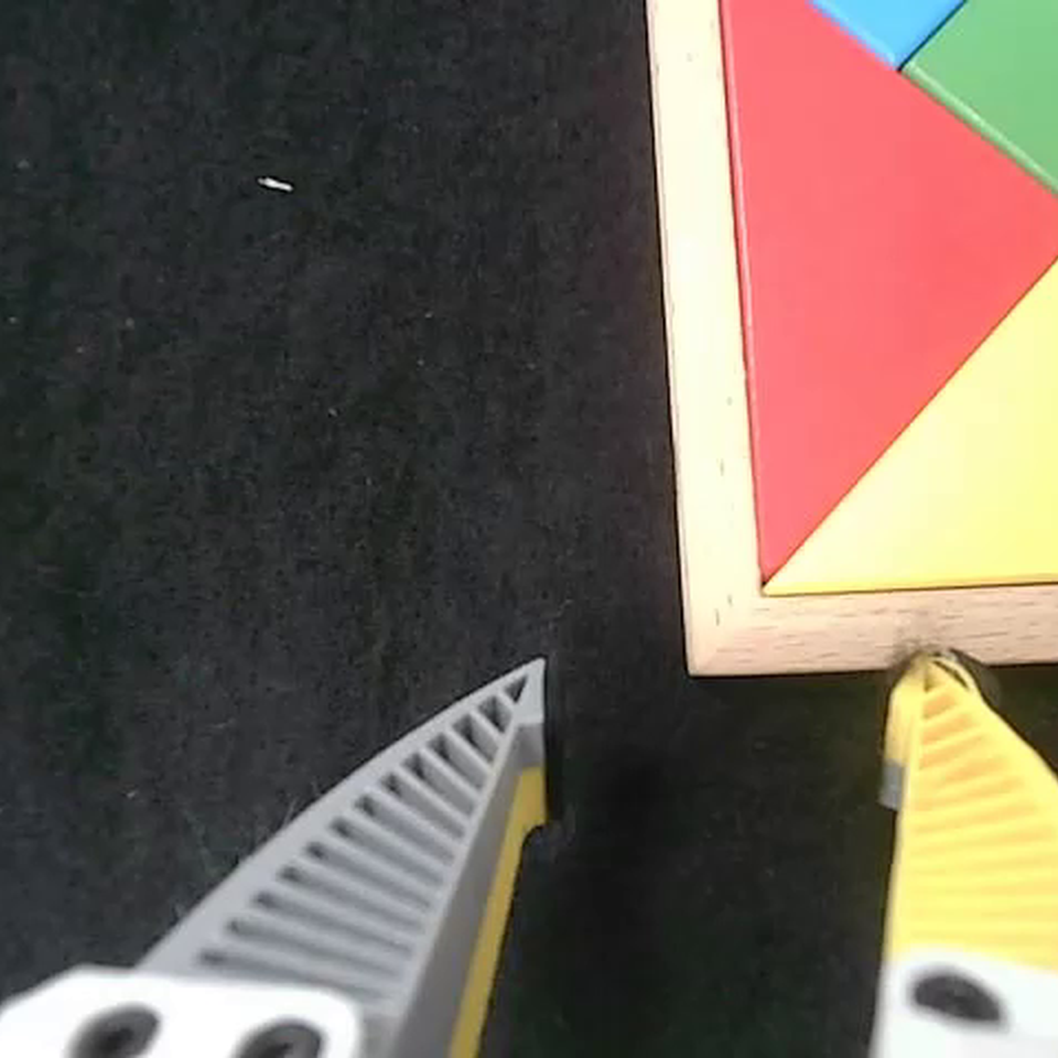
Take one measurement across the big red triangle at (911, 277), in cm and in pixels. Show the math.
Physical span ≈ 4.2 cm
Endpoints: (740, 290), (1048, 267)
Span in the image = √((1048 − 740)² + (290 − 267)²) = 309 px
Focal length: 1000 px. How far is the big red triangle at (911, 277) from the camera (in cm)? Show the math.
Distance from the camera = focal length × physical span / span in the image = 1000 × 4.2 / 309 = 13.6 cm
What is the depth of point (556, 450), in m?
0.142
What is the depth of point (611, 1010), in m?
0.131
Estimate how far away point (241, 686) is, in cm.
13.8
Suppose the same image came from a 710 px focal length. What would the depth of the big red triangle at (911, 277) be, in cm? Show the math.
Distance from the camera = focal length × physical span / span in the image = 710 × 4.2 / 309 = 9.7 cm
